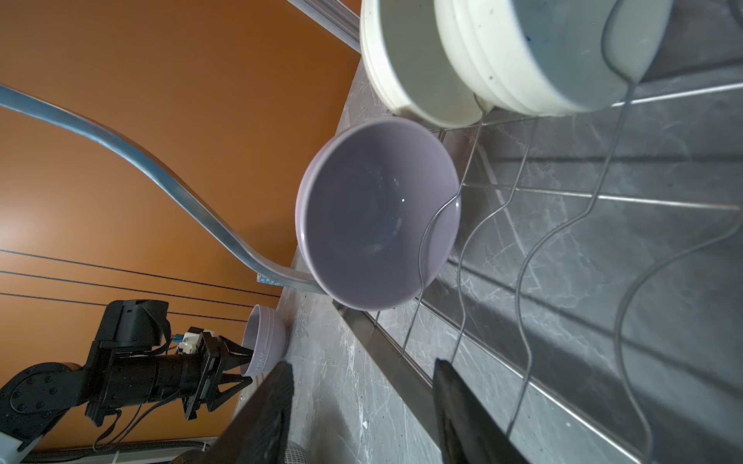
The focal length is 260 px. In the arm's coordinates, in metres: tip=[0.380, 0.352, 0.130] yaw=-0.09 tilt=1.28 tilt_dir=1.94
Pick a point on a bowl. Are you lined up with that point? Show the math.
Bowl: at (419, 86)
Where the gripper would land, going straight down: (532, 387)
Error right in the picture ~ 0.032 m (measured in the arm's xy plane; from this camera angle, the point appears left of the landing spot)
Error up in the picture ~ 0.143 m
Picture right, in the arm's axes = (cos(yaw), sin(yaw)) = (cos(-0.09), sin(-0.09)) = (0.996, -0.090)
Picture up, in the arm's axes = (-sin(yaw), cos(yaw)) = (0.090, 0.996)
Move = error right * picture right + error up * picture up = 0.032 * (0.996, -0.090) + 0.143 * (0.090, 0.996) = (0.045, 0.140) m
New position = tip + move = (0.380, 0.352) + (0.045, 0.140) = (0.425, 0.492) m
Distance to move = sqrt(0.045**2 + 0.140**2) = 0.147 m
Lined up (within 0.02 m)? 0.147 >= 0.02, so no
